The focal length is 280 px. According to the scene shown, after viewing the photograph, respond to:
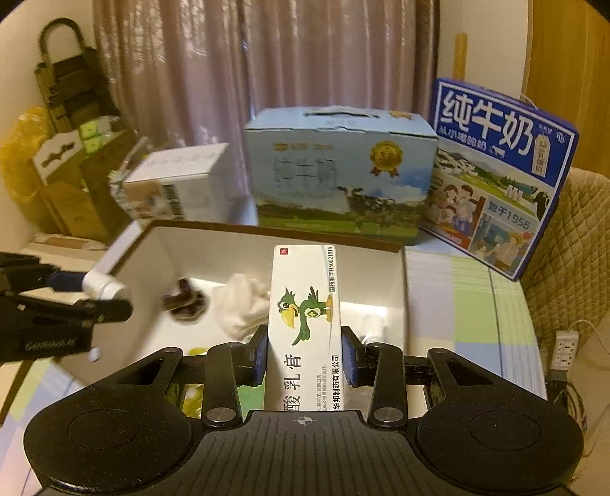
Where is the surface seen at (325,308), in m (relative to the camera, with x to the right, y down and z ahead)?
(0.010, 0.021, 0.137)

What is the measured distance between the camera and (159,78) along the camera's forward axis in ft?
3.869

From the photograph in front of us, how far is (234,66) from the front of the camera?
108.3 cm

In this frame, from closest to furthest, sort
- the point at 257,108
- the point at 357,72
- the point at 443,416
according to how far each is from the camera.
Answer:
the point at 443,416 → the point at 357,72 → the point at 257,108

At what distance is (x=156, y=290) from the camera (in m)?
0.391

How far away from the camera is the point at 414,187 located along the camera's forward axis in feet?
1.292

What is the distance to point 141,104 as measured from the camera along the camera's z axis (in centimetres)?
130.1

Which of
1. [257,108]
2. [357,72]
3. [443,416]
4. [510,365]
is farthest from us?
[257,108]

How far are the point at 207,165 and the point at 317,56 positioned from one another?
39.11 inches

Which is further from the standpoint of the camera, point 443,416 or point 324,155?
point 324,155

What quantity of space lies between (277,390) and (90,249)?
123.4 centimetres

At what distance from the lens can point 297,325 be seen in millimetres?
133

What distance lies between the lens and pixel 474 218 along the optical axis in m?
0.409

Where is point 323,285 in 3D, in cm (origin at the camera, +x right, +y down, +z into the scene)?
(0.9, 1.1, 14.5)

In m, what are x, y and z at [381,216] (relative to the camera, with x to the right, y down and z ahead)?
(0.122, -0.076, 0.441)

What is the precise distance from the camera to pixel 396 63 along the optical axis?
93.0cm

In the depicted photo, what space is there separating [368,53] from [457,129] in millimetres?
910

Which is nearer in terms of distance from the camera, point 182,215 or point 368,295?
point 368,295

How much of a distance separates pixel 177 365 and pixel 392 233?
433 mm

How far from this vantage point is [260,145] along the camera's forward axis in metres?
0.382

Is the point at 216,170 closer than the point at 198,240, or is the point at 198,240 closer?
the point at 198,240

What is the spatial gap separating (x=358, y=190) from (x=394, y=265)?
0.470 ft

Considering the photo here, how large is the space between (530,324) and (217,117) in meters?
1.549
